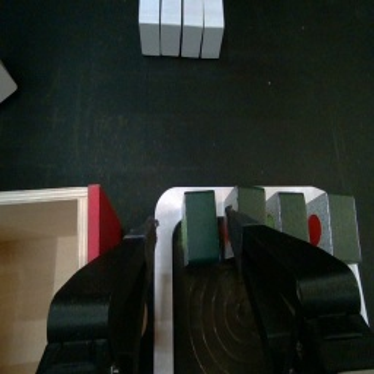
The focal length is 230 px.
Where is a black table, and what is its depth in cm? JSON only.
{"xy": [175, 117], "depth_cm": 24.5}
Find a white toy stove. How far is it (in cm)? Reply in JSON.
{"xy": [190, 314], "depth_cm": 17.8}
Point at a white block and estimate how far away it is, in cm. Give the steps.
Pixel: (183, 26)
Edges: (139, 29), (224, 29)
Size in pixels = 224 - 139 = 85 px
Physical size ≈ 8.8 cm
Distance from the camera = focal length × physical size / size in pixels = 230 × 8.8 / 85 = 23.8 cm
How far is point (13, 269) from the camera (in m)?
0.19
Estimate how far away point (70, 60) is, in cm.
24.9
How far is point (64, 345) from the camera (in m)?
0.07
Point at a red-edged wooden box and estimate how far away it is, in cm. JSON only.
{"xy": [51, 248], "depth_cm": 19.2}
